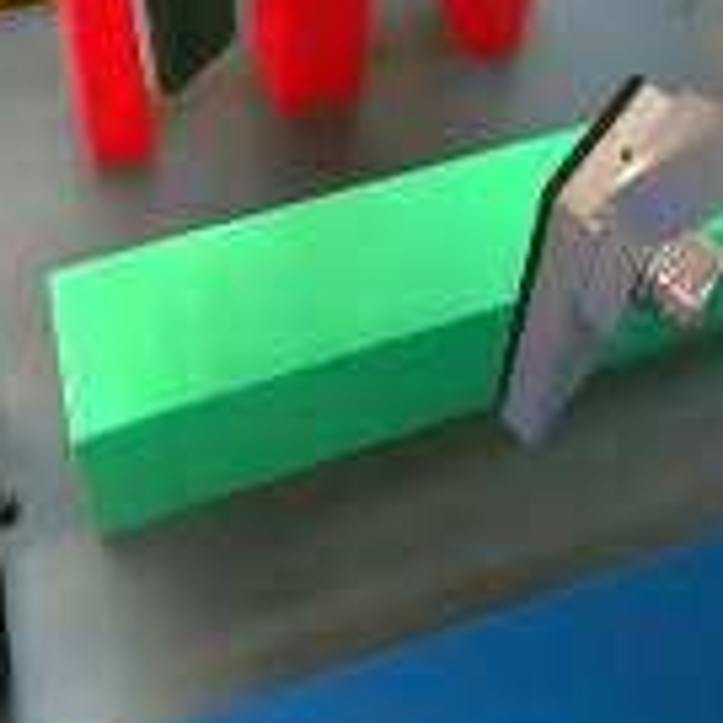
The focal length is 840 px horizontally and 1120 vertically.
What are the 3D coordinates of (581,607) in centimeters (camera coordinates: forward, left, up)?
(17.4, -4.5, -3.8)

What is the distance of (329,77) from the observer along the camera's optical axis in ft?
0.912

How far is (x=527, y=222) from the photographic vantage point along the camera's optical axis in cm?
21.9

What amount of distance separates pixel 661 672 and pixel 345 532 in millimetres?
80

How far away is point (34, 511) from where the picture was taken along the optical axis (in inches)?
8.20

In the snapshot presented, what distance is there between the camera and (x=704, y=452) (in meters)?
0.239

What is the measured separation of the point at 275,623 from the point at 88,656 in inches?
1.78

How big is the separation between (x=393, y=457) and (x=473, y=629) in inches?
2.47

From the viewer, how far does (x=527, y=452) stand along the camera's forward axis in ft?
0.762

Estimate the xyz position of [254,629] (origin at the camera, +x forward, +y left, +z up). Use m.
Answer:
(0.202, 0.026, -0.049)

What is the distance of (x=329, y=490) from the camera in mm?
220

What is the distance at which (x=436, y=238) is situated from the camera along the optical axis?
213 millimetres

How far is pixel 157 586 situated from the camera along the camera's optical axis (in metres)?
0.203

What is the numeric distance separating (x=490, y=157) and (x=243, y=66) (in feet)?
0.337

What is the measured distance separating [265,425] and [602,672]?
8.6 cm

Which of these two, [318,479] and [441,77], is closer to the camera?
[318,479]

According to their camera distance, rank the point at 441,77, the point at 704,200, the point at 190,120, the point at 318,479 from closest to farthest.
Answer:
the point at 704,200 → the point at 318,479 → the point at 190,120 → the point at 441,77

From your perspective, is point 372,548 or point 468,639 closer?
point 468,639

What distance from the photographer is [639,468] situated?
23.4cm

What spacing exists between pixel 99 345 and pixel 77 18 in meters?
0.080

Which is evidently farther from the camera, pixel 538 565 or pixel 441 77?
pixel 441 77

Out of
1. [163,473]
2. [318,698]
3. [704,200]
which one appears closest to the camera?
[704,200]

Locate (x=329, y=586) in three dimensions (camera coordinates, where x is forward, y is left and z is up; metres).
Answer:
(0.209, 0.008, -0.042)
